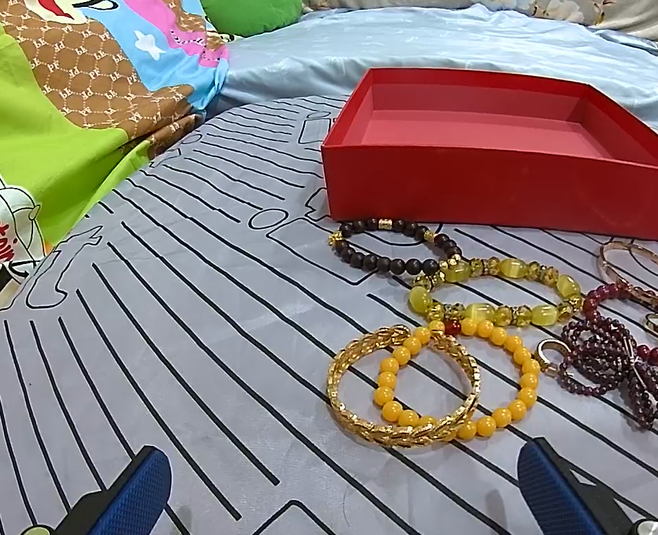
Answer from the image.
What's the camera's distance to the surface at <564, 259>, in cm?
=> 21.2 cm
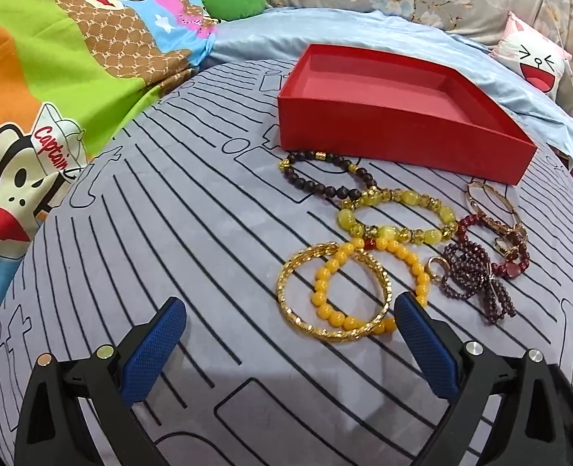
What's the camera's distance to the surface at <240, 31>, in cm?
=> 48.4 cm
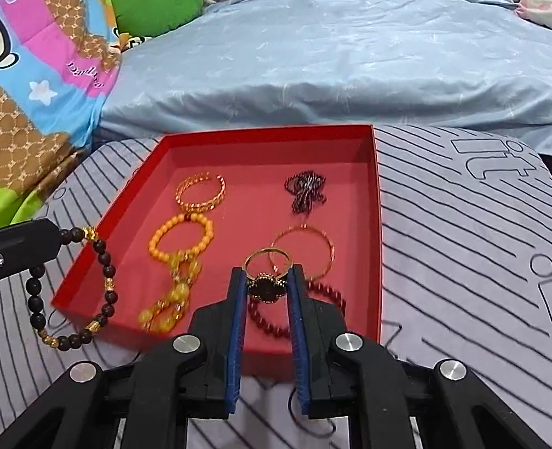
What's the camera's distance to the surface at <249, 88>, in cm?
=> 48.5 cm
